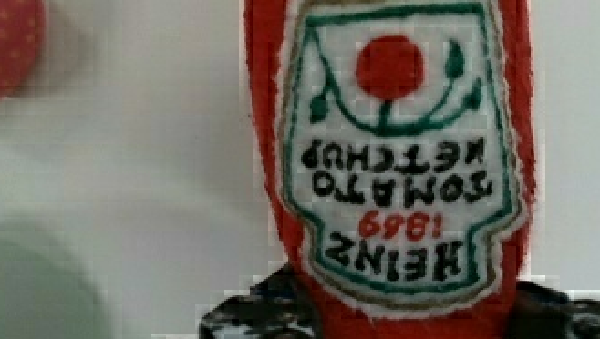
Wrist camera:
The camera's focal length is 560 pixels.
Measured from the camera, the closer of the spot at <553, 117> and the spot at <573, 327> is the spot at <573, 327>.
The estimated depth of the spot at <2, 212> from the camera is two hundred eighteen millimetres.
Measured from the camera, the spot at <203, 143> is two hundred twenty-two millimetres away.
The distance of the spot at <2, 212> from the spot at <573, 327> is about two hundred millimetres.
As far as I can tell, the spot at <183, 88> is two hundred twenty-three millimetres from the camera.
The actual distance between the spot at <553, 117> and the spot at <203, 143> is close to one hundred thirty-seven millimetres.
